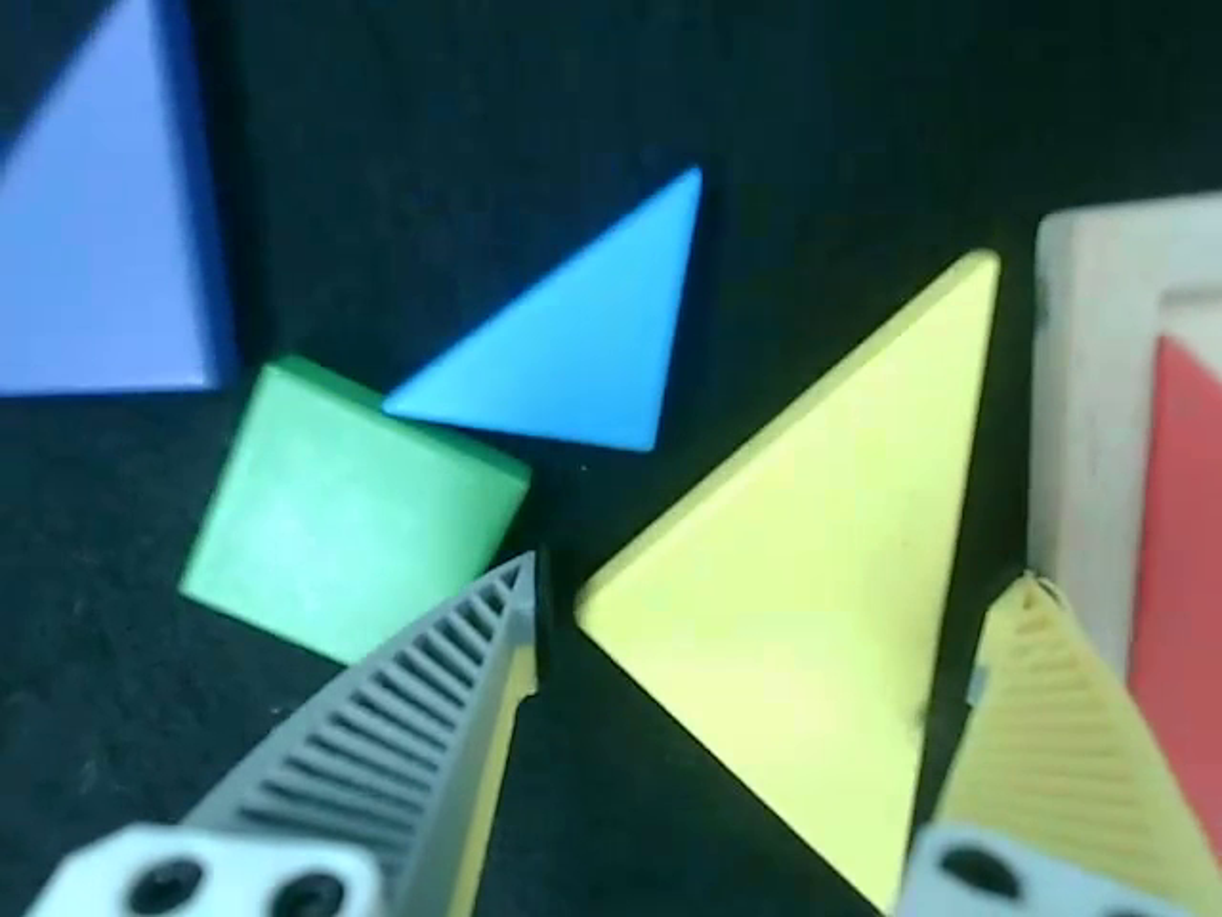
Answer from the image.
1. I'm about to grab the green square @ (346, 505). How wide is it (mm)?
About 33 millimeters
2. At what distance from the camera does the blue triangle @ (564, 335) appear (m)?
About 0.102 meters
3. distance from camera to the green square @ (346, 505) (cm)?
About 10.8 centimeters
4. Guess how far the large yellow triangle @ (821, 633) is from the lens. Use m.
About 0.112 meters
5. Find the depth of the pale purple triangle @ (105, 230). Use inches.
About 4.0 inches
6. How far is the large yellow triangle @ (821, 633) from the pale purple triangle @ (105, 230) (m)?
About 0.099 meters
